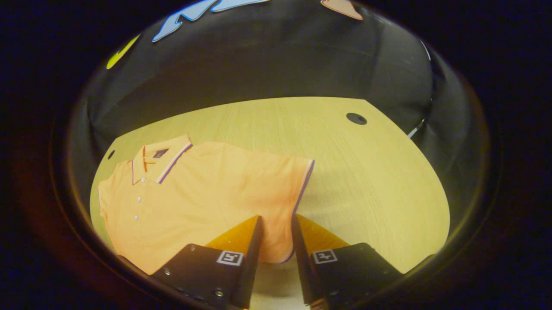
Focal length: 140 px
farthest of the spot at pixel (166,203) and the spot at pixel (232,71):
The spot at pixel (232,71)
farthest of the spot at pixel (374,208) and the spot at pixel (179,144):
The spot at pixel (179,144)
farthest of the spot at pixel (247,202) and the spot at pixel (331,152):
The spot at pixel (331,152)
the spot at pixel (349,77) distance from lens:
33 cm
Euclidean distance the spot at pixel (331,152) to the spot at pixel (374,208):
13 cm
